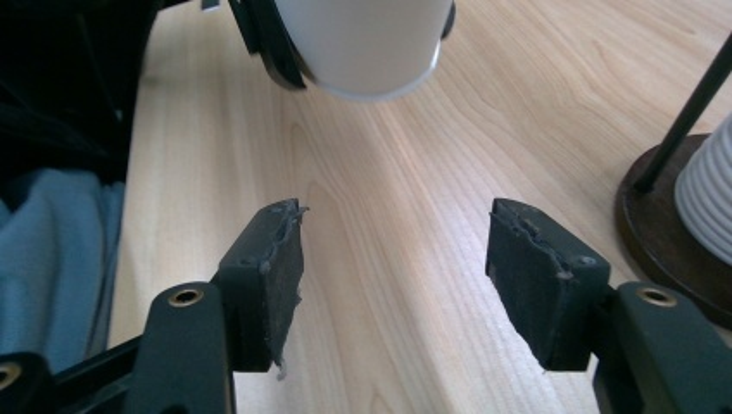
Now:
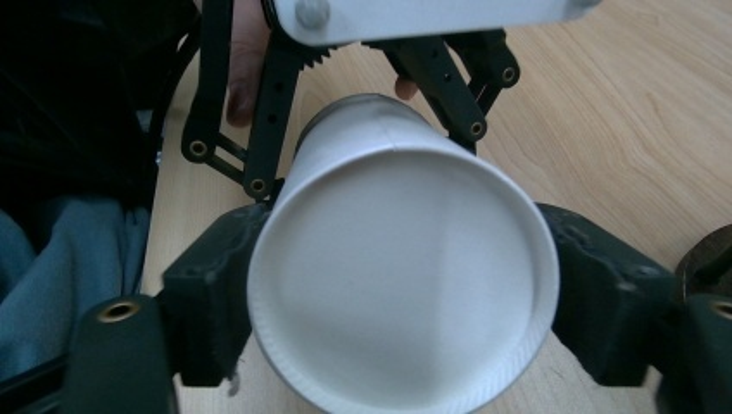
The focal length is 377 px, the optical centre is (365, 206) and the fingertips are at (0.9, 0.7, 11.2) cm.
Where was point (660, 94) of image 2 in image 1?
[604, 40]
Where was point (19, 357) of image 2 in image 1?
[6, 292]
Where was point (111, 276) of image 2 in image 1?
[93, 233]
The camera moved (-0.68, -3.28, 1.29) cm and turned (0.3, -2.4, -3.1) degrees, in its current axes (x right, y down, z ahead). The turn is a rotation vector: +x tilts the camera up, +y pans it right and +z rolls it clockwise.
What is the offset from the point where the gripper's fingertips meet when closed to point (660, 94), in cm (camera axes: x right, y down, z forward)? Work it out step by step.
Same point in image 1: (604, 40)
Lens distortion: small
Without the rotation = (604, 40) rotated by (-0.3, 2.4, 3.1) degrees = (635, 52)
Parallax in y = 52 - 94 = -42 px
Pixels from centre = 52 - 206 = -154 px
Depth = (focal length * move down - pixels from centre * move ahead) / parallax = (377 * (-3.28) - (-154) * 1.29) / (-42) = (-1236.56 - (-198.66)) / (-42) = -1037.9 / (-42) = 24.7 cm
Right of the camera ~ 19.6 cm
Down from the camera ~ -7.5 cm
Offset = (right, down, depth) - fingertips = (19.6, -7.5, 24.7) - (0.9, 0.7, 11.2) = (18.7, -8.2, 13.5) cm
Would closing now pinch that exact spot? no
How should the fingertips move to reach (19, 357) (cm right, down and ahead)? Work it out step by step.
Same point in image 1: (6, 292)
Lens distortion: small
Without the rotation = (6, 292) rotated by (-0.3, 2.4, 3.1) degrees = (31, 272)
Parallax in y = 272 - 357 = -85 px
Pixels from centre = 272 - 206 = 66 px
Depth = (focal length * move down - pixels from centre * move ahead) / parallax = (377 * (-3.28) - 66 * 1.29) / (-85) = (-1236.56 - 85.14) / (-85) = -1321.7 / (-85) = 15.5 cm
Right of the camera = (x - centre x) * depth / focal length = (19 - 365) * 15.5 / 377 = -14.2 cm
Down from the camera = (y - centre y) * depth / focal length = (357 - 206) * 15.5 / 377 = 6.2 cm
Offset = (right, down, depth) - fingertips = (-14.2, 6.2, 15.5) - (0.9, 0.7, 11.2) = (-15.1, 5.5, 4.3) cm
Would closing now pinch that exact spot? no
